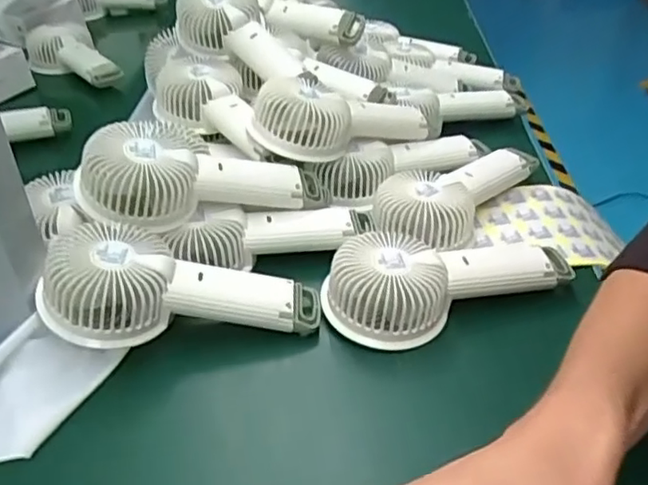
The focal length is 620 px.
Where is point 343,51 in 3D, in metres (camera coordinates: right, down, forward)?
(0.021, -0.202, 0.659)

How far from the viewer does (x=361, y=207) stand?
0.55 meters

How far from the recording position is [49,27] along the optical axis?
2.682 ft

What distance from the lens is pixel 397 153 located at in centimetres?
57.1

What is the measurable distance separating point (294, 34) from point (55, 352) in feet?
1.31

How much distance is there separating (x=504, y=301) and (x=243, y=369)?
0.19 meters

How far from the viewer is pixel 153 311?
41.0cm

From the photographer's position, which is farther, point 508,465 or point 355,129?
point 355,129

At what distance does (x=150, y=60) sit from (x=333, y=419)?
1.499ft

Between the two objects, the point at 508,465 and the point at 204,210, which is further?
the point at 204,210

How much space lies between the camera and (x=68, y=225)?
0.48m

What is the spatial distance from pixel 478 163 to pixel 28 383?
1.312 ft

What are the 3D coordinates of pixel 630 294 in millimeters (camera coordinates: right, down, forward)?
(164, 28, 334)

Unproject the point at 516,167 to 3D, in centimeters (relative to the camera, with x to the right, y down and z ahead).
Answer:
(17.3, -6.7, 55.8)

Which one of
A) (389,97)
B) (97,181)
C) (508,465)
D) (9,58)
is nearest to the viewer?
(508,465)

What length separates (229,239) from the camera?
471 millimetres

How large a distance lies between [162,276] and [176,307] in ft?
0.07

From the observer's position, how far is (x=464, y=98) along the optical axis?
2.191 ft

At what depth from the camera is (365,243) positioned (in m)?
0.44

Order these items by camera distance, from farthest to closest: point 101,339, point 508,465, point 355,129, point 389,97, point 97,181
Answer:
point 389,97
point 355,129
point 97,181
point 101,339
point 508,465

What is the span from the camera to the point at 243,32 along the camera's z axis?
1.972 feet

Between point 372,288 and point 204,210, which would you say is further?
point 204,210

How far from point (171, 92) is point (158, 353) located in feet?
0.89
